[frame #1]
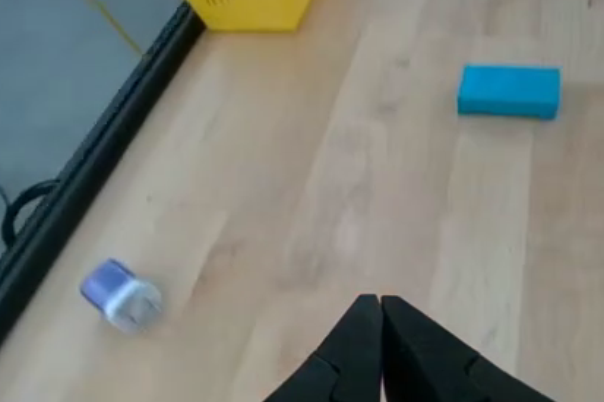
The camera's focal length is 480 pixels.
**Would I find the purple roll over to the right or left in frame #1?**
left

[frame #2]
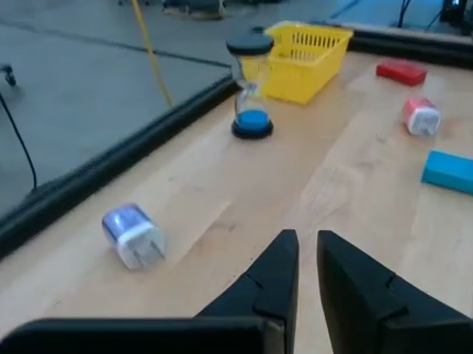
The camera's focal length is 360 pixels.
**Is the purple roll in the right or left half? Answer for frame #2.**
left

